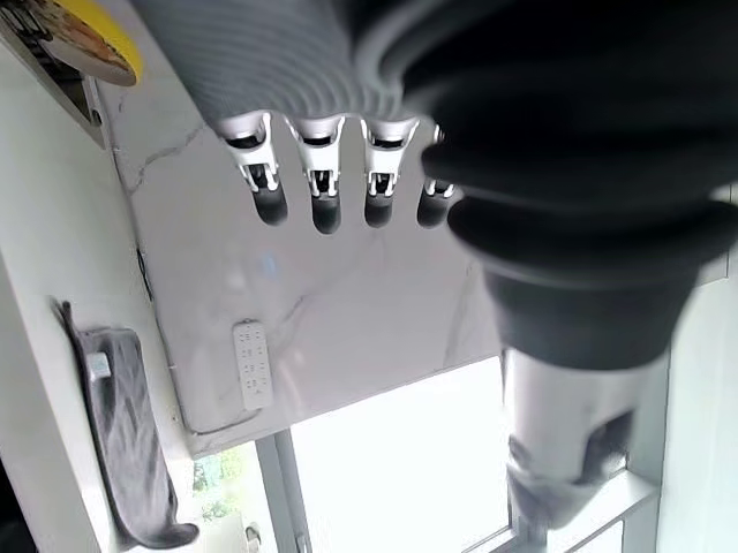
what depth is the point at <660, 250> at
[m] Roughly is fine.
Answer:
Somewhere near 0.05 metres.
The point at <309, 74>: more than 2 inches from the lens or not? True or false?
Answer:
True
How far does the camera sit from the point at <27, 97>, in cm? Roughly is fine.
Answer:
Approximately 33 centimetres.
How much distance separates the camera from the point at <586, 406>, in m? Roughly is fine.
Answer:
The camera is 0.07 metres from the point at <586, 406>.
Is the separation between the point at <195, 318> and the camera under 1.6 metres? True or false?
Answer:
True
